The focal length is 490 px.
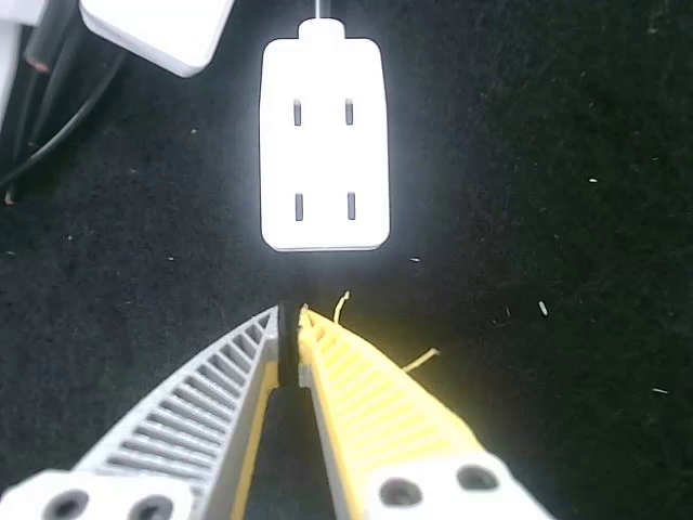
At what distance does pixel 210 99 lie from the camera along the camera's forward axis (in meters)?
0.13

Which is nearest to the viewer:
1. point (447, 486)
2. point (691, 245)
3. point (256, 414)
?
point (447, 486)

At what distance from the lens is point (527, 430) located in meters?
0.13

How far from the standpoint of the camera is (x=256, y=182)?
13.4 cm

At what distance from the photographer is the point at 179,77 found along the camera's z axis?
0.441ft

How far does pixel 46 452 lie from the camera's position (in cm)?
13.3

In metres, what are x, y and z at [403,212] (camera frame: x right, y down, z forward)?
(0.019, -0.011, 0.133)

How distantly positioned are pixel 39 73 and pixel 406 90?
3.91 inches

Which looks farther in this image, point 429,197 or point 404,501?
point 429,197

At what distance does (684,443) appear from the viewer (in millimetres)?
129

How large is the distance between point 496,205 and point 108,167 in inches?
4.14

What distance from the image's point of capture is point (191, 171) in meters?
0.13

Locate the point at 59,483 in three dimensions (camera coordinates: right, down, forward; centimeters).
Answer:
(-3.9, 3.3, 7.0)

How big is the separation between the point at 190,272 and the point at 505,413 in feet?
0.30

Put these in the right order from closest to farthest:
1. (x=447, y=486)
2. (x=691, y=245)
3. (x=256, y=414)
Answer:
(x=447, y=486) → (x=256, y=414) → (x=691, y=245)

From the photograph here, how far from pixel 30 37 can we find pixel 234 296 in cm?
8.6

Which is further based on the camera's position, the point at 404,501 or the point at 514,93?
the point at 514,93

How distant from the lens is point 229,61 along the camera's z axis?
135 mm

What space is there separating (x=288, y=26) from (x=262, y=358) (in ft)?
0.29

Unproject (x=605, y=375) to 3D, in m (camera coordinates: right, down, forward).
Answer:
(0.072, 0.032, 0.131)

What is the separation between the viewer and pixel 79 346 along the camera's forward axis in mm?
134

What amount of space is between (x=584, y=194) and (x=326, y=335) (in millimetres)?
80

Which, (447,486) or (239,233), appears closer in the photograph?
(447,486)
